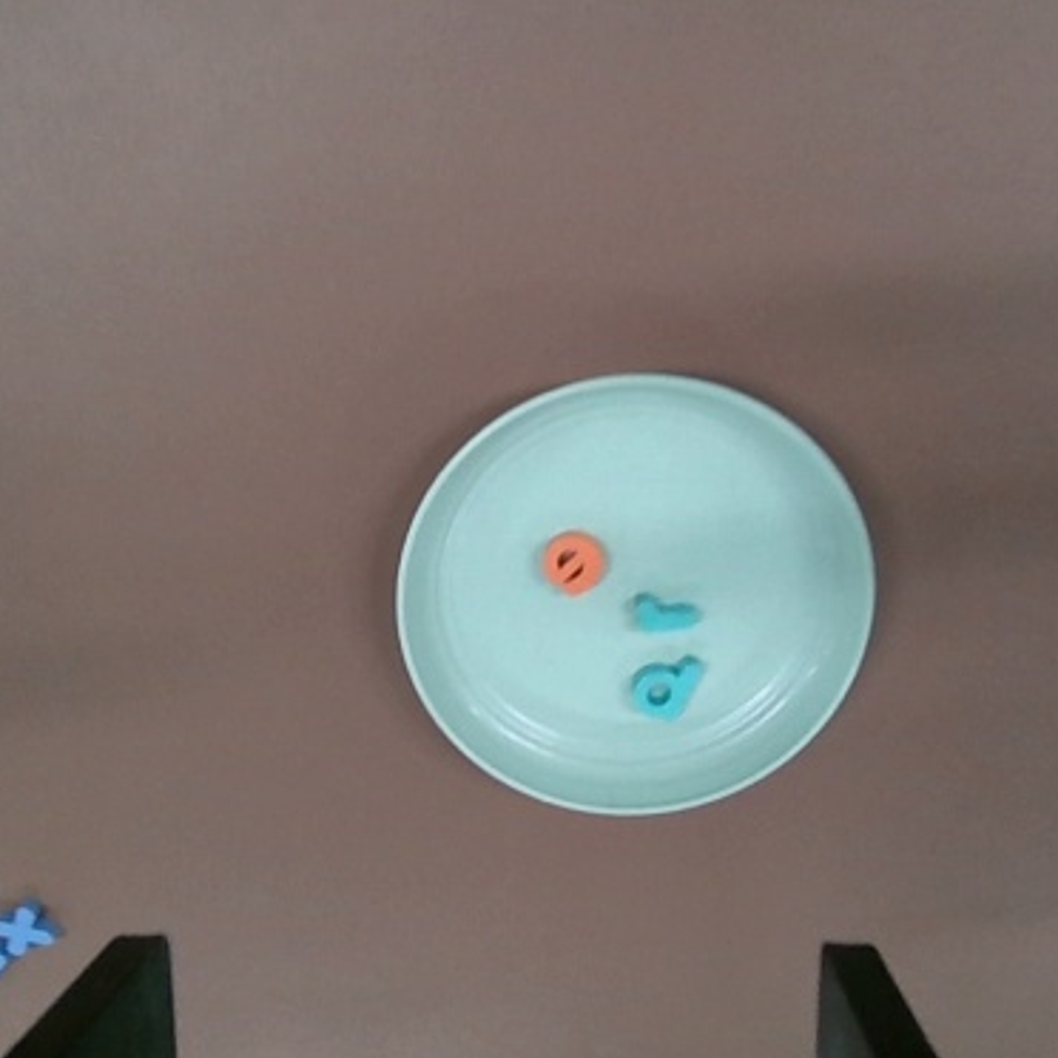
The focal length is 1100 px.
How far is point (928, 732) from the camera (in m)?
0.51
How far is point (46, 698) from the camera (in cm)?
49.7
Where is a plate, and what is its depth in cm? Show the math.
Position in the image: (516, 692)
Edge pixels: (396, 595), (874, 595)
Size in pixels = 874 − 396 = 478 px
Actual size ≈ 19.9 cm
Distance = focal length × actual size / size in pixels = 1100 × 19.9 / 478 = 45.8 cm
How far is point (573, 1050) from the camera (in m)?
0.58
